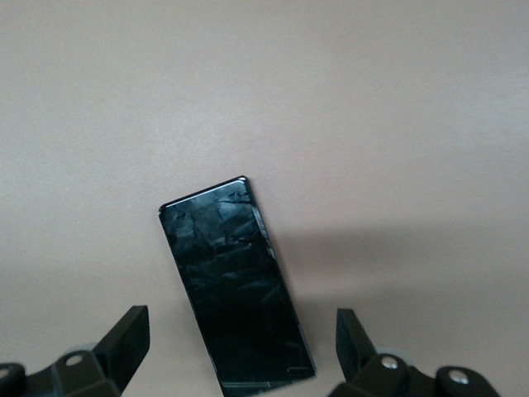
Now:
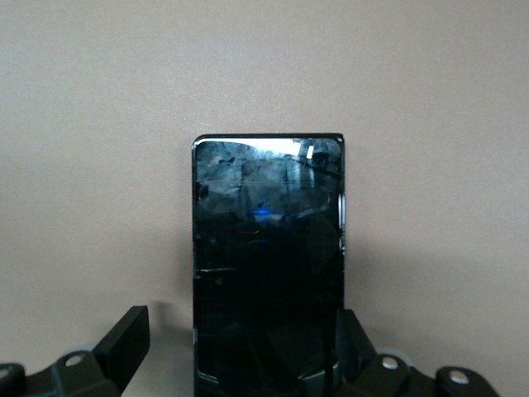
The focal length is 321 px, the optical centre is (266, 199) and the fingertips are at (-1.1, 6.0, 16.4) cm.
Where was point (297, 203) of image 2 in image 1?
[231, 226]
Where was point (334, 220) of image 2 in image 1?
[257, 229]
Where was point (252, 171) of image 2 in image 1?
[198, 217]
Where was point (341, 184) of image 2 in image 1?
[254, 206]
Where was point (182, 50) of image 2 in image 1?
[128, 140]
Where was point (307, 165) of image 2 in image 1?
[229, 201]
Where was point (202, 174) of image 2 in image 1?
[169, 229]
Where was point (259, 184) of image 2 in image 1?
[205, 223]
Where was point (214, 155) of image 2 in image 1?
[173, 215]
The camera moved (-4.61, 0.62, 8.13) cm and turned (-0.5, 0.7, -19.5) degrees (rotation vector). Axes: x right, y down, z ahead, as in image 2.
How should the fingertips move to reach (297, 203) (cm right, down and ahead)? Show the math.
Match in image 1: (231, 226)
Lens distortion: small
With the camera's turn undone = (231, 226) rotated by (0.5, -0.7, 19.5) degrees = (221, 209)
Shift in x = 221 − 297 = -76 px
Pixels from centre = 221 − 266 = -45 px
Depth = (focal length × move right − pixels from centre × move ahead) ÷ shift = (321 × (-4.61) − (-45) × 8.13) ÷ (-76) = (-1479.81 − (-365.85)) ÷ (-76) = -1113.96 ÷ (-76) = 14.7 cm
Right of the camera = (x − centre x) × depth ÷ focal length = (297 − 266) × 14.7 ÷ 321 = 1.4 cm
Down from the camera = (y − centre y) × depth ÷ focal length = (203 − 199) × 14.7 ÷ 321 = 0.2 cm
From the fingertips = (right, down, depth) − fingertips = (1.4, 0.2, 14.7) − (-1.1, 6.0, 16.4) = (2.5, -5.8, -1.7) cm
Between the fingers? no
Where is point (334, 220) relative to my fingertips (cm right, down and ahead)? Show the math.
Match in image 1: (257, 229)
Lens distortion: small
With the camera's turn undone = (257, 229) rotated by (0.5, -0.7, 19.5) degrees = (244, 221)
Shift in x = 244 − 334 = -90 px
Pixels from centre = 244 − 266 = -22 px
Depth = (focal length × move right − pixels from centre × move ahead) ÷ shift = (321 × (-4.61) − (-22) × 8.13) ÷ (-90) = (-1479.81 − (-178.86)) ÷ (-90) = -1300.95 ÷ (-90) = 14.5 cm
Right of the camera = (x − centre x) × depth ÷ focal length = (334 − 266) × 14.5 ÷ 321 = 3.1 cm
Down from the camera = (y − centre y) × depth ÷ focal length = (220 − 199) × 14.5 ÷ 321 = 0.9 cm
From the fingertips = (right, down, depth) − fingertips = (3.1, 0.9, 14.5) − (-1.1, 6.0, 16.4) = (4.2, -5.1, -1.9) cm
Between the fingers? no
